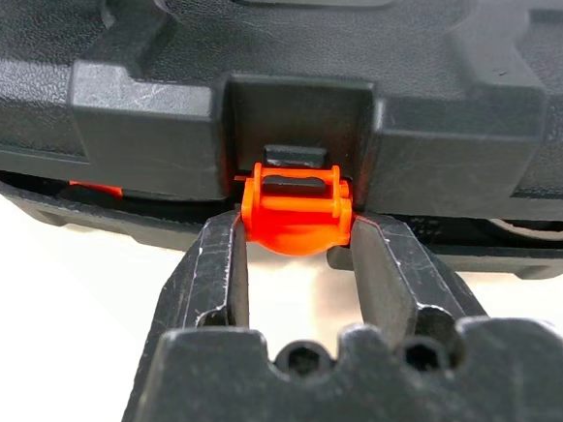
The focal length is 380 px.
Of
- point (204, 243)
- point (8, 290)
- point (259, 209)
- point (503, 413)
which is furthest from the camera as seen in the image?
point (8, 290)

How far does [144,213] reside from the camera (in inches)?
5.57

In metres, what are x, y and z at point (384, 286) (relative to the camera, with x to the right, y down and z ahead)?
(0.021, 0.015, 0.077)

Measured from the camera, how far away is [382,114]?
0.089m

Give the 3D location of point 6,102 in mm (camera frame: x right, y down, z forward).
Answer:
(-70, -28, 93)

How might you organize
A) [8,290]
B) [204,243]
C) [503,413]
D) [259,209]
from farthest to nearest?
[8,290]
[259,209]
[204,243]
[503,413]

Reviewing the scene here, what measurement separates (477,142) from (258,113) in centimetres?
5.3

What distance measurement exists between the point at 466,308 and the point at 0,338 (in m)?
0.153

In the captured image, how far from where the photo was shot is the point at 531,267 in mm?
152

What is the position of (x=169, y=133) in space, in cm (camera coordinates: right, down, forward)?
(-2.7, -1.9, 9.2)

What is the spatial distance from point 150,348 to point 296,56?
3.05 inches

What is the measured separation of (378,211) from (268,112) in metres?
0.041

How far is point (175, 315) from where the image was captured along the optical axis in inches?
2.44

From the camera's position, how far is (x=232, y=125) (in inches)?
3.91

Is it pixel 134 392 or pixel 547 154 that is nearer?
pixel 134 392

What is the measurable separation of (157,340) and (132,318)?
0.295ft

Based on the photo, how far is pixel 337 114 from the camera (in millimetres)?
98

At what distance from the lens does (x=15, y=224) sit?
0.162 metres

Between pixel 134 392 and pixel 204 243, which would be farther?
pixel 204 243

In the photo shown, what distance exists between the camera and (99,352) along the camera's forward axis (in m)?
0.133

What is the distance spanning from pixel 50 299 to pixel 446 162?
14.6 cm

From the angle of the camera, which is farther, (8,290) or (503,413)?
(8,290)

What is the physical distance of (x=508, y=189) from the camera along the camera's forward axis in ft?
0.328
